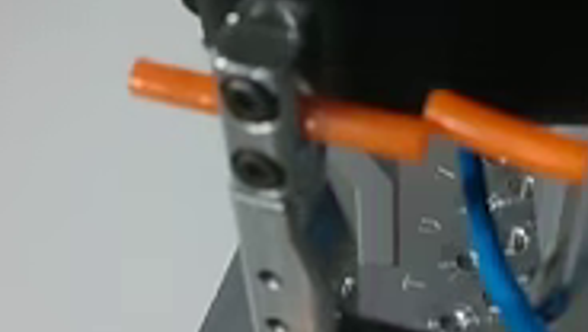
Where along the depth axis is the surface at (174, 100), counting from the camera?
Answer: Maybe 0.071 m.
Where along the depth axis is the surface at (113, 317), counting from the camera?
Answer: Maybe 0.258 m.
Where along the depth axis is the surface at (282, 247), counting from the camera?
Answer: Maybe 0.077 m.
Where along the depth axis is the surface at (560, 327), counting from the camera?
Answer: Maybe 0.075 m.
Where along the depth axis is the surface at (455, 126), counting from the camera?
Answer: Maybe 0.066 m.
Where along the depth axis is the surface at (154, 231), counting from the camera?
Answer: Maybe 0.276 m.
